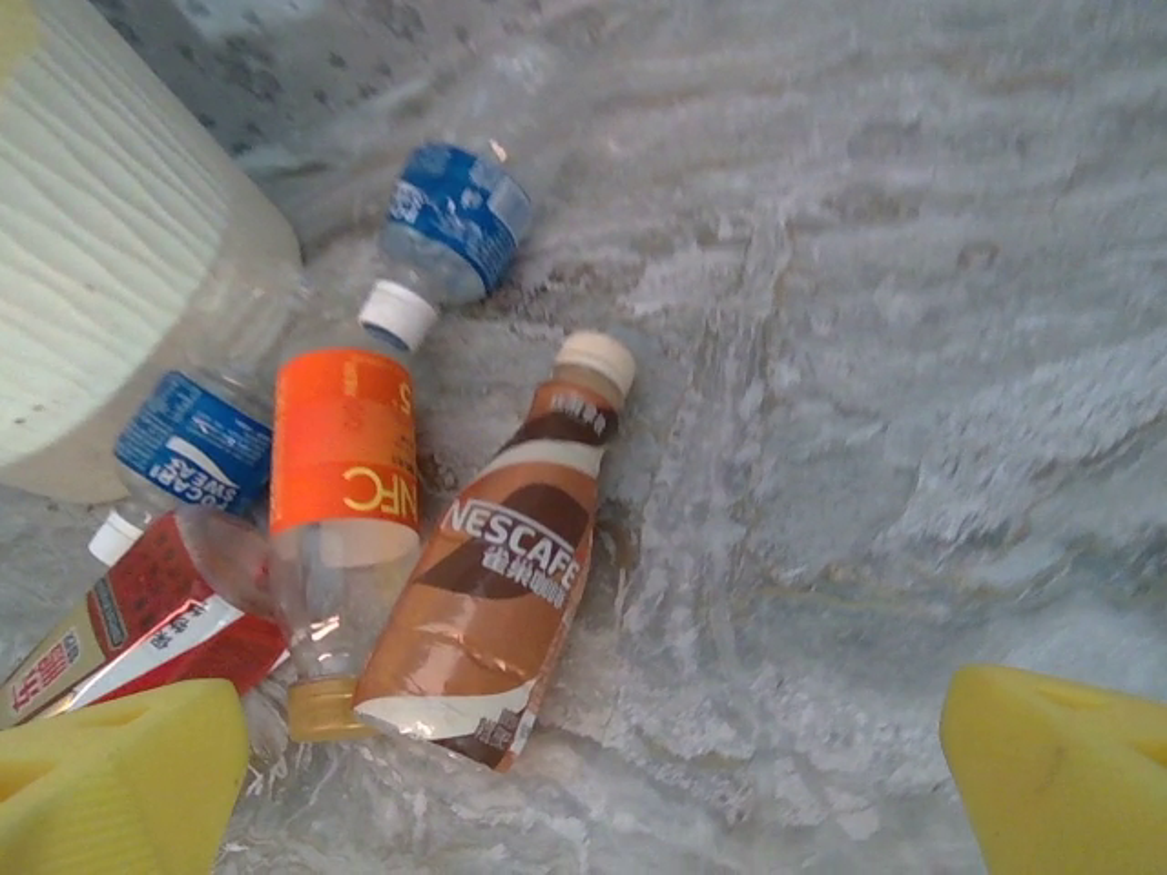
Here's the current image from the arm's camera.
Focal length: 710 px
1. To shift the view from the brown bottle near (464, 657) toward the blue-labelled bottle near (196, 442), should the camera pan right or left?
left
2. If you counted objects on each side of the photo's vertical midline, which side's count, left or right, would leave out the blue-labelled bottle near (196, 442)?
right
